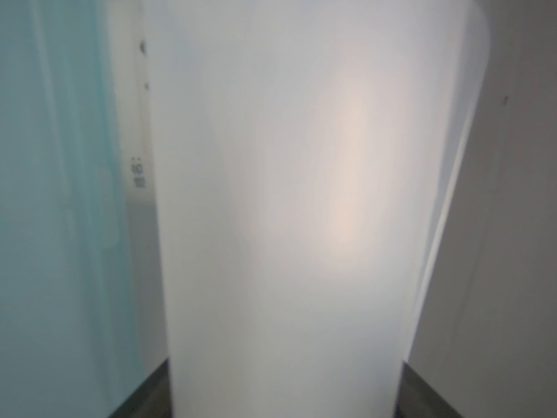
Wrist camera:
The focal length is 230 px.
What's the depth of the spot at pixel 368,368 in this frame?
6.7 cm
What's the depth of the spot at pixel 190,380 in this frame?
6.3 cm
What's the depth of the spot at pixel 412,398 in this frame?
6.6 cm
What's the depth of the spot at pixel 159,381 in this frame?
7.0 cm
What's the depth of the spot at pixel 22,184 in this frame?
8.7 cm
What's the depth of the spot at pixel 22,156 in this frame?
8.5 cm
